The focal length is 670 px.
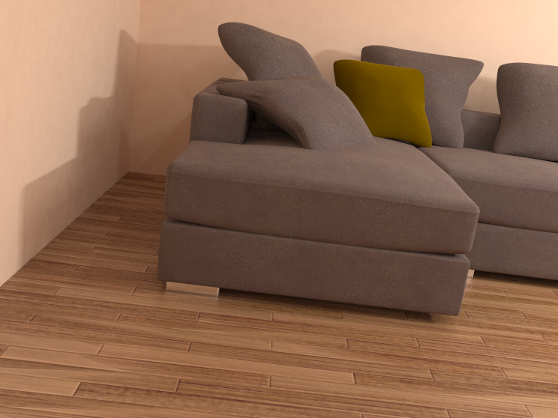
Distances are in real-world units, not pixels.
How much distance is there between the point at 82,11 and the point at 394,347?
2.14 m

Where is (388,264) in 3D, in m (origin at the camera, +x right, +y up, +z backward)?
(0.44, -0.23, -2.70)

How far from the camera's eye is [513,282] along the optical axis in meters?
3.45

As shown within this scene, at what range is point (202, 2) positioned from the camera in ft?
14.6

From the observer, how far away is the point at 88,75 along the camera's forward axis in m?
3.44

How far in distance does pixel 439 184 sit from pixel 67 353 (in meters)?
1.63

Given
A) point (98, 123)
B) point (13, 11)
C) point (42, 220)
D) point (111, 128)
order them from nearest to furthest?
point (13, 11), point (42, 220), point (98, 123), point (111, 128)

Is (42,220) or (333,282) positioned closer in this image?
(333,282)

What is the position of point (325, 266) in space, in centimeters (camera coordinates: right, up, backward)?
(19, -23, -270)

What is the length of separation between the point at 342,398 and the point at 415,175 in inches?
44.7

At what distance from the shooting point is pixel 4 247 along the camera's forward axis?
2596 mm

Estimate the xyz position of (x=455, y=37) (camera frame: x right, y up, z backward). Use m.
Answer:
(1.20, 1.16, -4.49)

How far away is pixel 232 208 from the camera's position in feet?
8.66

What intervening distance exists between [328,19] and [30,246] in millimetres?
2556

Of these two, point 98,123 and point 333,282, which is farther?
point 98,123

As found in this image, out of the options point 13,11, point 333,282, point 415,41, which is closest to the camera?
point 13,11

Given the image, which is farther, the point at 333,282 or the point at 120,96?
the point at 120,96

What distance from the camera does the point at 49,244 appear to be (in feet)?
10.2

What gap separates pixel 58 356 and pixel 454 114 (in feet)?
9.18

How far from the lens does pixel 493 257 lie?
3.37m

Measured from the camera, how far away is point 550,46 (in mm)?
4502

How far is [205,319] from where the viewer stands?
2550 millimetres

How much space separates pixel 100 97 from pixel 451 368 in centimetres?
242
